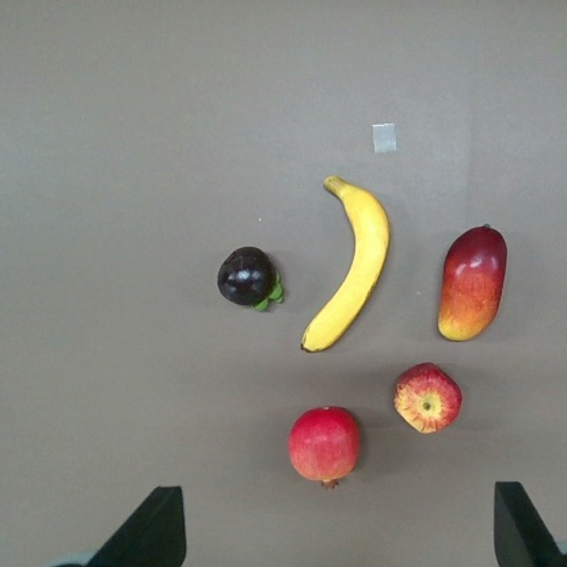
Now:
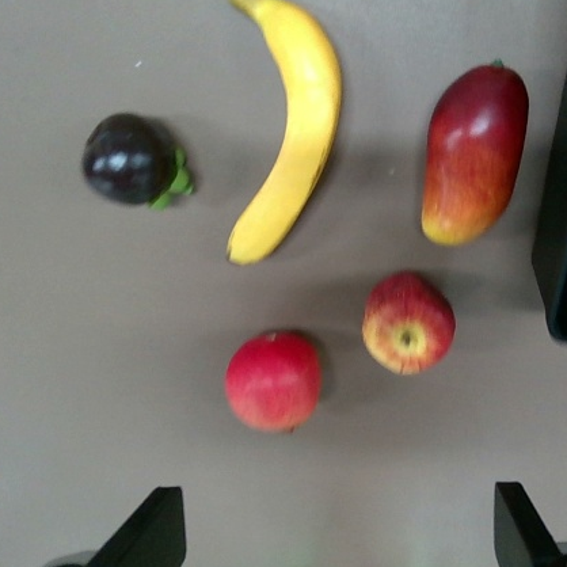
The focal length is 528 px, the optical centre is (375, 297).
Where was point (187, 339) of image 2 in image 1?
[259, 413]
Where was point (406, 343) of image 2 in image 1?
[427, 408]
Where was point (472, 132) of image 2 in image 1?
[472, 264]
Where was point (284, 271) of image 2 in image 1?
[338, 361]
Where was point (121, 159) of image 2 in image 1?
[246, 273]
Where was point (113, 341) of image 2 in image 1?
[201, 412]
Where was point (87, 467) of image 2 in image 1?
hidden
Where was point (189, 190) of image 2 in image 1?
[280, 300]
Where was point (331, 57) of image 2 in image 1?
[385, 219]
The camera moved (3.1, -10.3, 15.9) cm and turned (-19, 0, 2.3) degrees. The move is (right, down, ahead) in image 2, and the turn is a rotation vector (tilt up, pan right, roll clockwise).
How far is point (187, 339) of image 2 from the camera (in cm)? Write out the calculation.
Match in image 1: (259, 413)
Lens distortion: small
Without the rotation = (259, 413) rotated by (19, 0, -2.3) degrees = (262, 240)
Parallax in y = 240 − 339 = -99 px
Pixels from centre = 240 − 297 = -57 px
Depth = (focal length × move down − pixels from centre × move ahead) / parallax = (528 × (-10.3) − (-57) × 15.9) / (-99) = (-5438.4 − (-906.3)) / (-99) = -4532.1 / (-99) = 45.8 cm
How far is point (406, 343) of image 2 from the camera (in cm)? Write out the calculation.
Match in image 1: (427, 408)
Lens distortion: small
Without the rotation = (427, 408) rotated by (19, 0, -2.3) degrees = (427, 229)
Parallax in y = 229 − 343 = -114 px
Pixels from centre = 229 − 297 = -68 px
Depth = (focal length × move down − pixels from centre × move ahead) / parallax = (528 × (-10.3) − (-68) × 15.9) / (-114) = (-5438.4 − (-1081.2)) / (-114) = -4357.2 / (-114) = 38.2 cm
